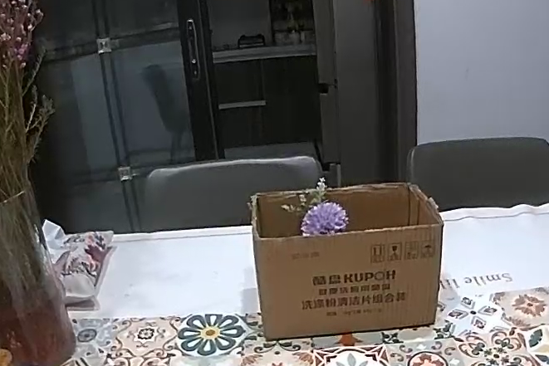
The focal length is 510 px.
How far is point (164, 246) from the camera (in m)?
0.946
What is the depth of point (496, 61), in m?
1.608
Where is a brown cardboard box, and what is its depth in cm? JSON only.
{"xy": [372, 276], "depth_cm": 61.9}
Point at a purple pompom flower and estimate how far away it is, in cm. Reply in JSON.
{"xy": [325, 217], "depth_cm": 65.6}
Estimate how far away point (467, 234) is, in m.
0.879
